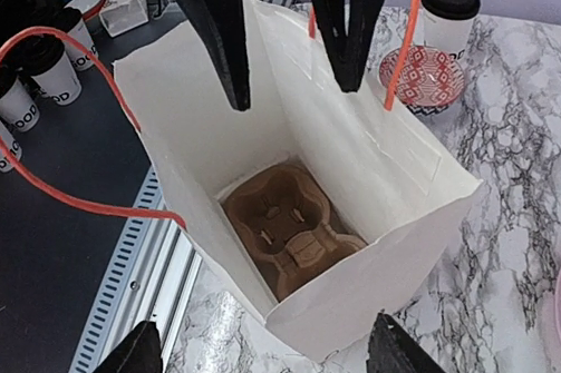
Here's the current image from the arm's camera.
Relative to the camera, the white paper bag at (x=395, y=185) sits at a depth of 0.230m.
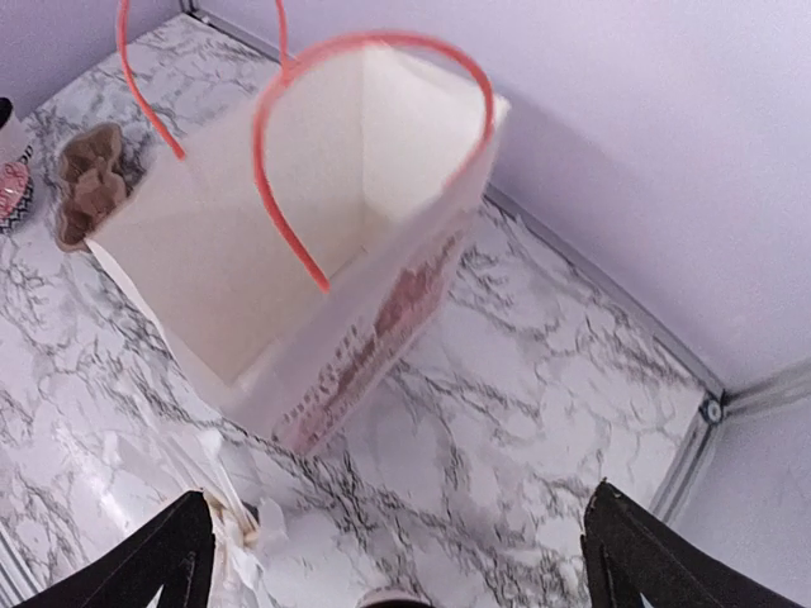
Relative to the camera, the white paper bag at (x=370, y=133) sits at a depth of 0.310m.
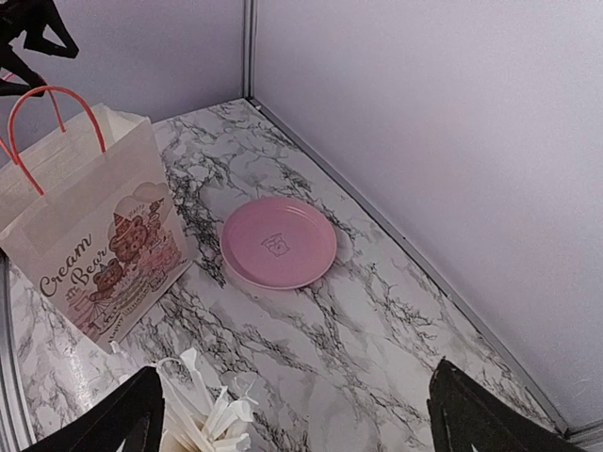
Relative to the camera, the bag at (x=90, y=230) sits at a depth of 0.305m.
